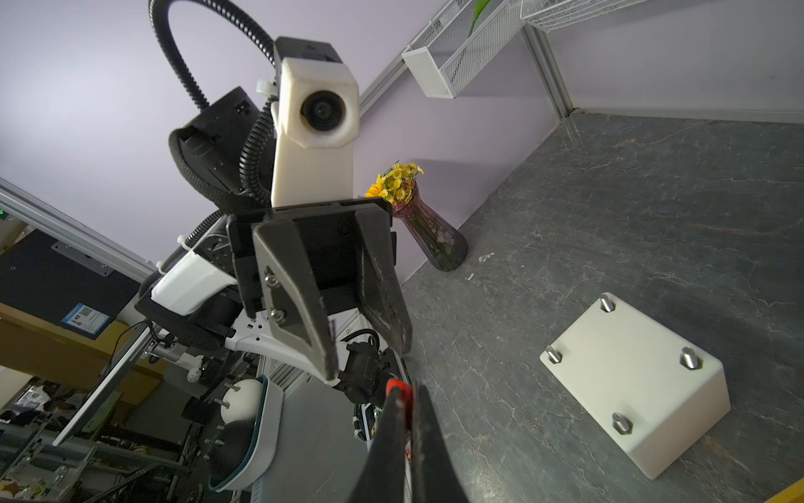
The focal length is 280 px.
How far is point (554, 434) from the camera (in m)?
0.374
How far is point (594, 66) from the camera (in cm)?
63.5
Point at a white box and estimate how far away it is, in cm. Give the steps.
Position in the image: (630, 384)
Endpoints: (593, 419), (682, 337)
Apparent size = √((682 - 593)² + (419 - 337)²) = 121 px
Actual size ≈ 10.8 cm
Distance from the camera = focal length × actual size / apparent size = 280 × 10.8 / 121 = 25.0 cm
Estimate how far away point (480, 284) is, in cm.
60.6
